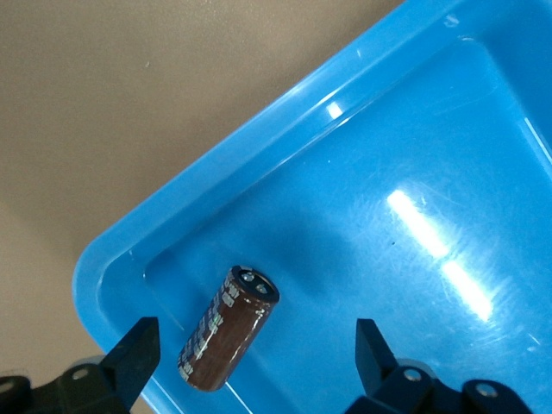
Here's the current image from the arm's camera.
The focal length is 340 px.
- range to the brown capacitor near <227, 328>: 16cm
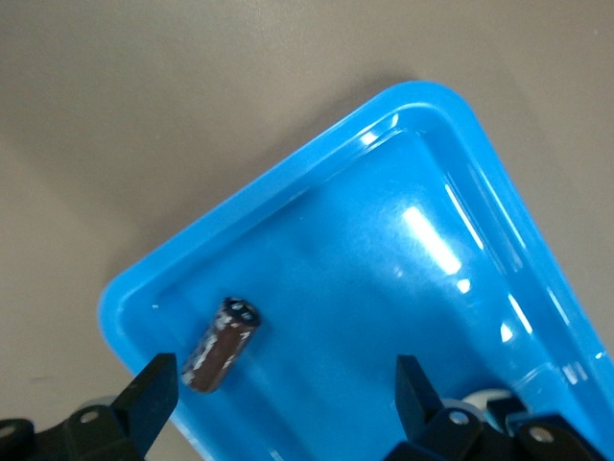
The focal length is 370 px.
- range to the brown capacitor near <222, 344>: 24cm
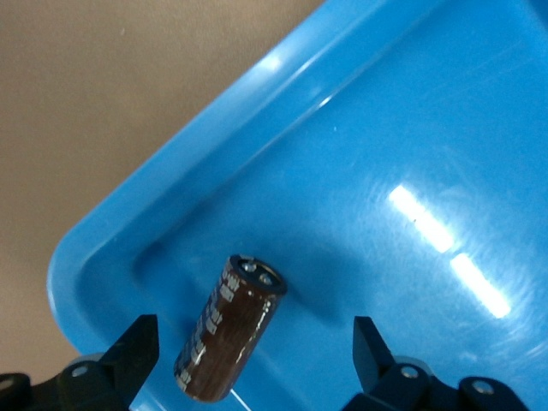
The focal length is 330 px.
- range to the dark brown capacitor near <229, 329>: 14cm
